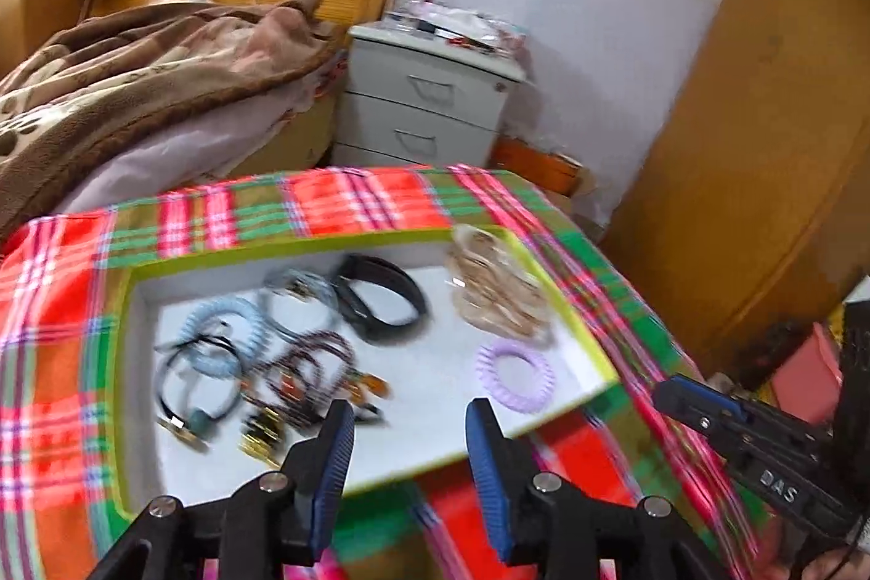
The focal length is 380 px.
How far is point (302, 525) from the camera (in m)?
0.067
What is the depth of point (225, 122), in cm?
47.5
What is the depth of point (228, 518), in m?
0.062
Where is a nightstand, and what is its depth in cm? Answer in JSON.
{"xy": [421, 100], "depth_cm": 78.1}
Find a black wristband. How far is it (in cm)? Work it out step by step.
Location: (357, 267)
Opposite edges: (344, 259), (409, 336)
Size in the image = √((409 − 344)² + (336 − 259)²) = 101 px
Actual size ≈ 6.7 cm
Depth = focal length × actual size / size in the image = 380 × 6.7 / 101 = 25.2 cm
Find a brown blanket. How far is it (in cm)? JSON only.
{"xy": [267, 47], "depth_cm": 60.7}
